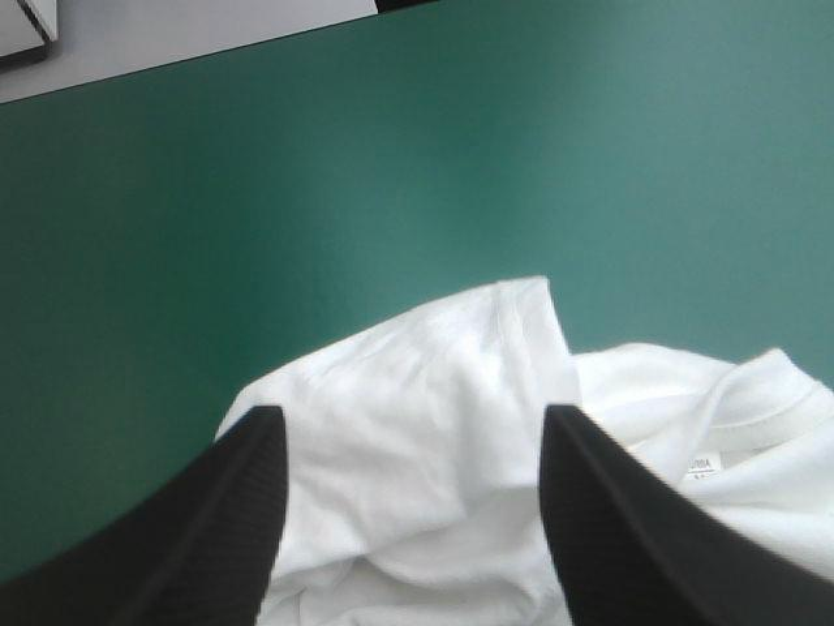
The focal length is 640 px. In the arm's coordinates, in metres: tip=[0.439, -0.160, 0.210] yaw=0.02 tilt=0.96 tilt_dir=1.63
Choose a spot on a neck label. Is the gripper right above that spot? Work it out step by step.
Neck label: pixel (703, 463)
Where the gripper would land: (447, 572)
Gap right in the image ~ 0.096 m
Gap up in the image ~ 0.034 m
Image right, in the arm's axes = (cos(yaw), sin(yaw)) = (cos(0.02), sin(0.02)) = (1.000, 0.020)
Image up, in the arm's axes = (-sin(yaw), cos(yaw)) = (-0.020, 1.000)
Move = gap right * image right + gap up * image up = 0.096 * (1.000, 0.020) + 0.034 * (-0.020, 1.000) = (0.095, 0.036) m
New position = tip + move = (0.439, -0.160) + (0.095, 0.036) = (0.534, -0.124) m
Length of the move = sqrt(0.095**2 + 0.036**2) = 0.102 m
Lined up (within 0.02 m)? 0.102 >= 0.02, so no
